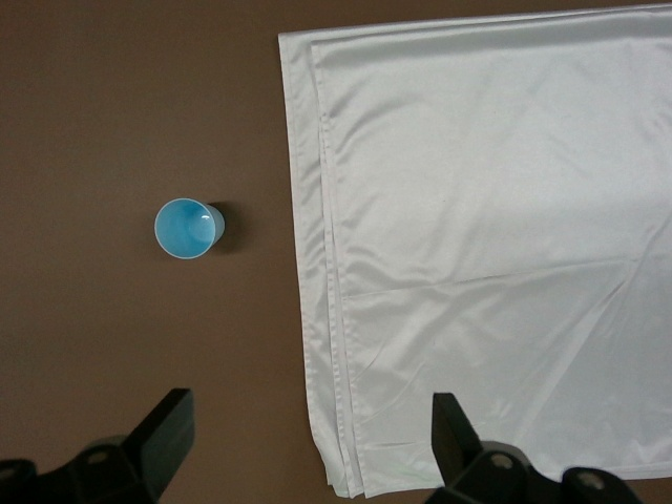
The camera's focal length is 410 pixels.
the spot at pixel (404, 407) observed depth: 24.7 in
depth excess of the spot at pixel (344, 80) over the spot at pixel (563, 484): 18.2 in
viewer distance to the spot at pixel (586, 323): 24.0 in
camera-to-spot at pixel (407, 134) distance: 22.4 in
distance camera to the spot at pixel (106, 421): 24.7 in
